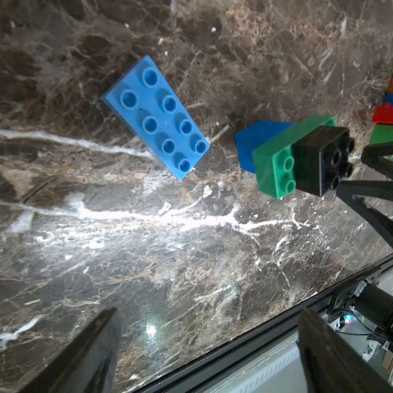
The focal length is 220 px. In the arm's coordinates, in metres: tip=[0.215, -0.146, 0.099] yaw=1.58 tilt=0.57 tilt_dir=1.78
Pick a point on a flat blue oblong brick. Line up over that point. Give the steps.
Flat blue oblong brick: pixel (156, 117)
Spot straight below the gripper: (142, 229)
Offset right in the image ≈ 0.010 m
Offset up in the image ≈ 0.076 m
Image right, in the arm's axes = (cos(yaw), sin(yaw)) = (cos(1.58), sin(1.58)) = (-0.009, 1.000)
Image up, in the arm's axes = (-sin(yaw), cos(yaw)) = (-1.000, -0.009)
Move = offset right · image right + offset up · image up = 0.010 · (-0.009, 1.000) + 0.076 · (-1.000, -0.009) = (-0.076, 0.009) m
New position = tip + move = (0.215, -0.146) + (-0.076, 0.009) = (0.139, -0.137) m
Length of the move = √((-0.076)² + 0.009²) = 0.077 m
Already lined up (within 0.02 m)? 0.077 ≥ 0.02, so no
